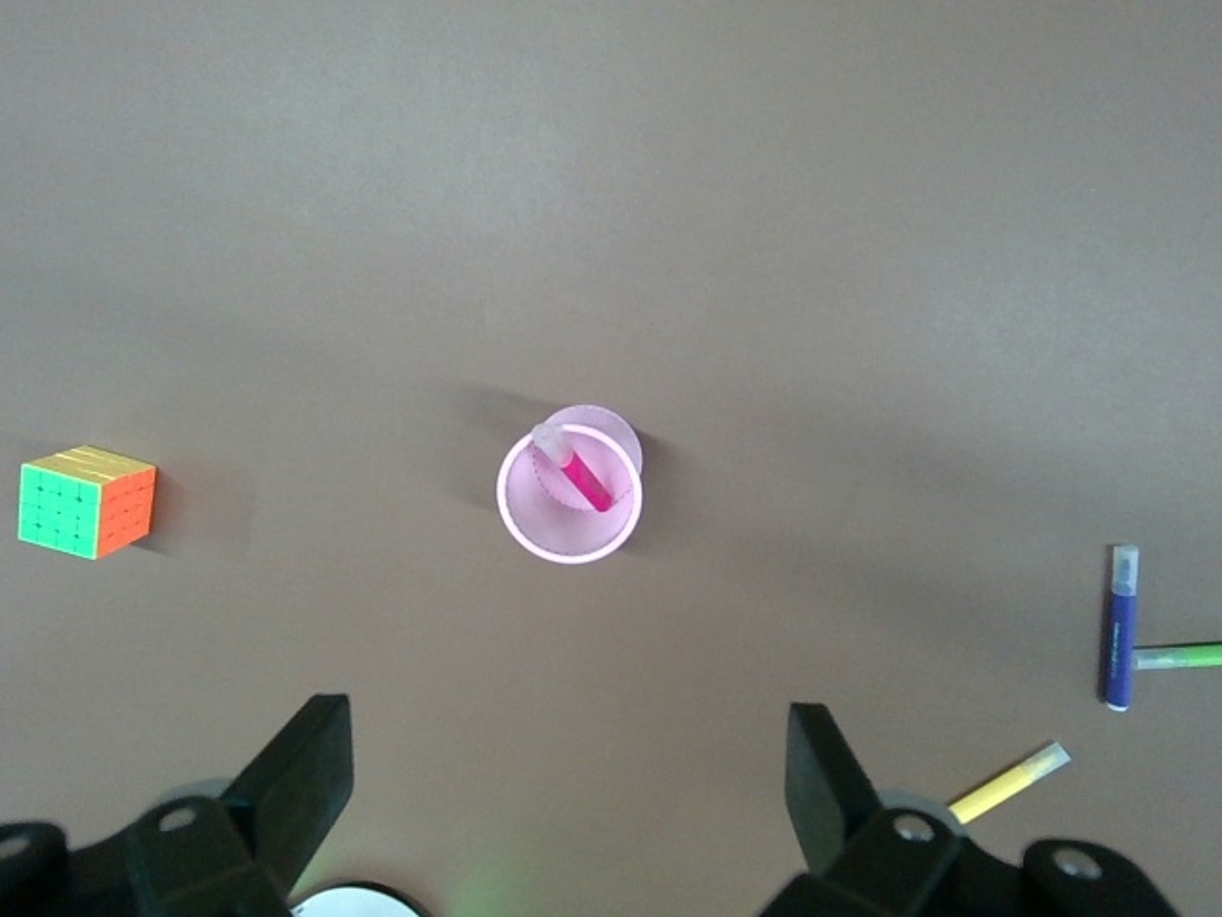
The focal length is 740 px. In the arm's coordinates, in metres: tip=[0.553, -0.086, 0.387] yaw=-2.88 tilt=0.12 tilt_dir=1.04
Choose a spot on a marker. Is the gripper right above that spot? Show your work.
Marker: at (583, 474)
Going straight down, the gripper lands at: (641, 484)
Error right in the picture ~ -0.041 m
Error up in the picture ~ -0.001 m
Picture right, in the arm's axes = (cos(yaw), sin(yaw)) = (cos(-2.88), sin(-2.88)) = (-0.966, -0.259)
Picture up, in the arm's axes = (-sin(yaw), cos(yaw)) = (0.259, -0.966)
Move = error right * picture right + error up * picture up = -0.041 * (-0.966, -0.259) + (-0.001) * (0.259, -0.966) = (0.039, 0.012) m
Target = tip + move = (0.553, -0.086) + (0.039, 0.012) = (0.592, -0.074) m
Distance to move = sqrt(0.039**2 + 0.012**2) = 0.041 m
Lined up (within 0.02 m)? 0.041 >= 0.02, so no
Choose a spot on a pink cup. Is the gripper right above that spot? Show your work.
Pink cup: at (571, 524)
Going straight down, the gripper lands at: (641, 484)
Error right in the picture ~ -0.053 m
Error up in the picture ~ -0.041 m
Picture right, in the arm's axes = (cos(yaw), sin(yaw)) = (cos(-2.88), sin(-2.88)) = (-0.966, -0.259)
Picture up, in the arm's axes = (-sin(yaw), cos(yaw)) = (0.259, -0.966)
Move = error right * picture right + error up * picture up = -0.053 * (-0.966, -0.259) + (-0.041) * (0.259, -0.966) = (0.041, 0.053) m
Target = tip + move = (0.553, -0.086) + (0.041, 0.053) = (0.594, -0.033) m
Distance to move = sqrt(0.041**2 + 0.053**2) = 0.067 m
Lined up (within 0.02 m)? 0.067 >= 0.02, so no
